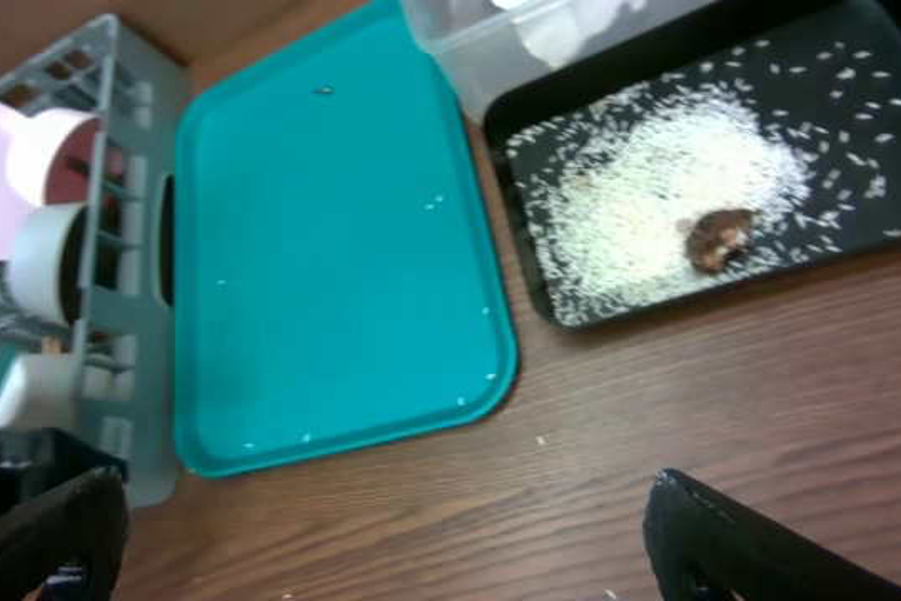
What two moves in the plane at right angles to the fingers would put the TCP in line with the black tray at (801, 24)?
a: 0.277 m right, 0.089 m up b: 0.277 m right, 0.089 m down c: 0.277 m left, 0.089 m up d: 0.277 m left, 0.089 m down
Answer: a
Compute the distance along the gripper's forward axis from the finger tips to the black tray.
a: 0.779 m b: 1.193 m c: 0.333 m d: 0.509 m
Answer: c
